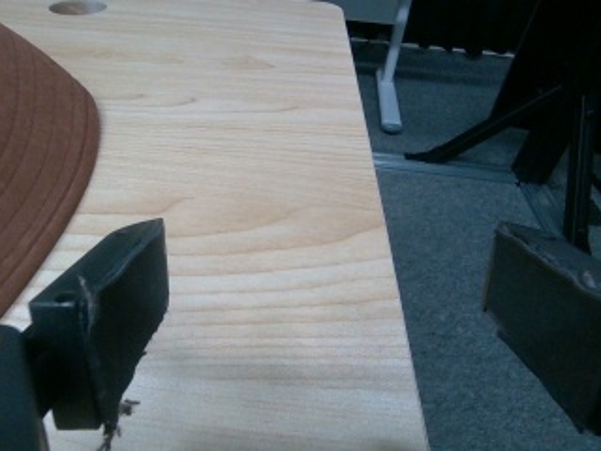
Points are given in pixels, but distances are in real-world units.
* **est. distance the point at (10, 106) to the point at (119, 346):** 0.161 m
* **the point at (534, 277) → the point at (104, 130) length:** 0.219 m
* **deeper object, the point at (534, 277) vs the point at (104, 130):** The point at (104, 130)
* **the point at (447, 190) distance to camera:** 1.221 m
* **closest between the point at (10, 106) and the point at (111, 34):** The point at (10, 106)
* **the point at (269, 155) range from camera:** 0.219 m
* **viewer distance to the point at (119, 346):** 0.071 m
